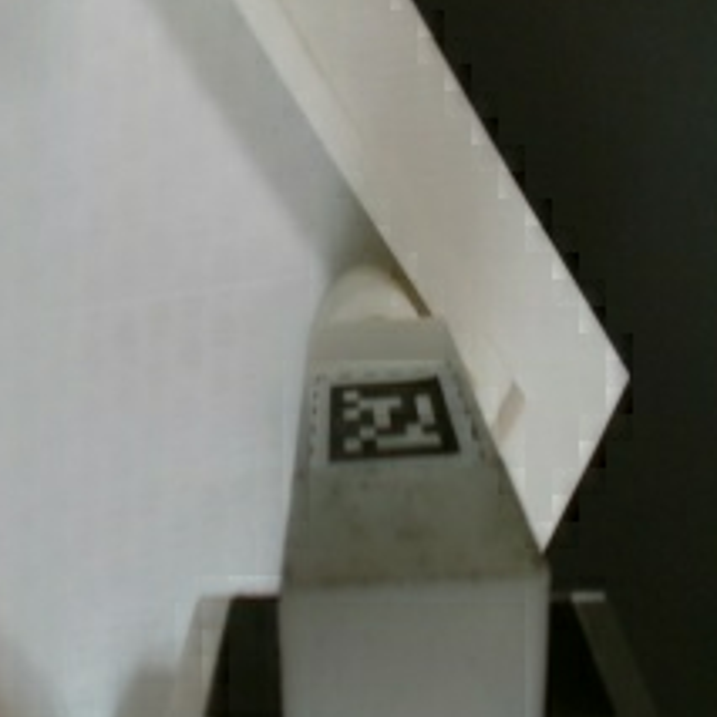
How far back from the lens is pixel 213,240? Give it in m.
0.149 metres

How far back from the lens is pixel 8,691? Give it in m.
0.162 metres

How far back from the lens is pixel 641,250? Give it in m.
0.158 metres

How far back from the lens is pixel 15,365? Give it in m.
0.150 metres

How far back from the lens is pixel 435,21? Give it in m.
0.146 metres

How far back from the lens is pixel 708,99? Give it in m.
0.153 metres

